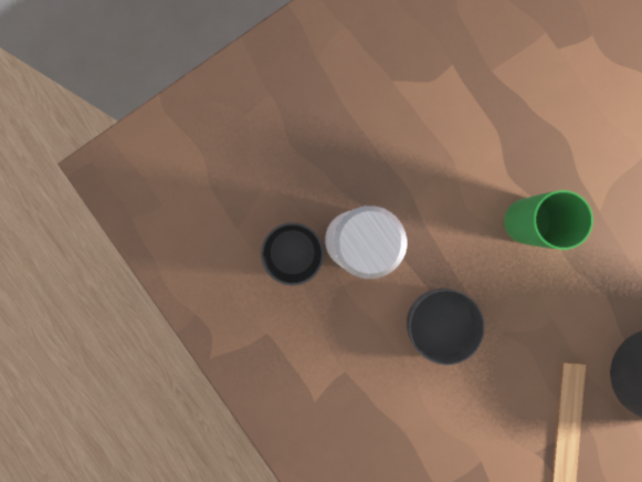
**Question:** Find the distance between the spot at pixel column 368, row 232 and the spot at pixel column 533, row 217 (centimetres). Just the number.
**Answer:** 14.8

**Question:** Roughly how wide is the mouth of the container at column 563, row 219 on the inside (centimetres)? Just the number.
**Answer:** 4.4

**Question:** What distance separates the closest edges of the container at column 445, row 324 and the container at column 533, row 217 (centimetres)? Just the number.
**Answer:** 6.8

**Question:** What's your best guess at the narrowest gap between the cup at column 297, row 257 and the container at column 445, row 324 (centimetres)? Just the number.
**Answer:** 9.0

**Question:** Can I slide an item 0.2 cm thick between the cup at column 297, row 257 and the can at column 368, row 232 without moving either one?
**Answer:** Yes

